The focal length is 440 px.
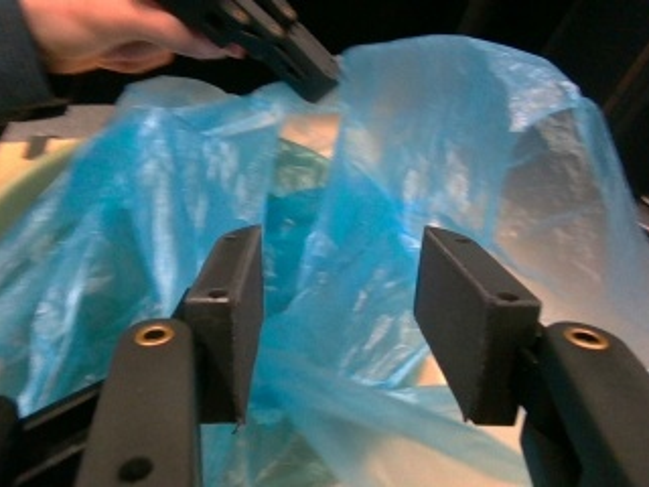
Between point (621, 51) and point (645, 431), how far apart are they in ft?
4.992

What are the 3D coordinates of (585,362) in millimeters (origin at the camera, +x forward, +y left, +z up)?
(66, -38, -17)

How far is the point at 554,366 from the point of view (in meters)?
0.068

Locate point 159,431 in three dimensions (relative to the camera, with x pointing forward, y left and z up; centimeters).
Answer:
(4.9, 1.9, -2.2)

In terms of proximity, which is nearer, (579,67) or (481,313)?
(481,313)

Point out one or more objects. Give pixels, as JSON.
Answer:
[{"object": "bag", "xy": [435, 153]}]

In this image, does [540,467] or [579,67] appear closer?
[540,467]

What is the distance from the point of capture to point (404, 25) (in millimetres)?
1387

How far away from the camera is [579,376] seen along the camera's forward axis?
0.207 ft

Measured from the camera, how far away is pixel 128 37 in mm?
227

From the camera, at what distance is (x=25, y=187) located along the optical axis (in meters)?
0.210

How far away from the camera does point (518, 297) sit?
79 mm

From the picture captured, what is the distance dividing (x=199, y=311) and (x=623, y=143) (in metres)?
1.761

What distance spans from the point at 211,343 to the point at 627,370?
2.43 inches

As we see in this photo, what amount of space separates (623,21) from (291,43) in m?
1.370

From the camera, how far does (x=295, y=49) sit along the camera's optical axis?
0.233 m

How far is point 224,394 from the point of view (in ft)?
0.239

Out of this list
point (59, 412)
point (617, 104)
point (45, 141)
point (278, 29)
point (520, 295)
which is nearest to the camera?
point (59, 412)
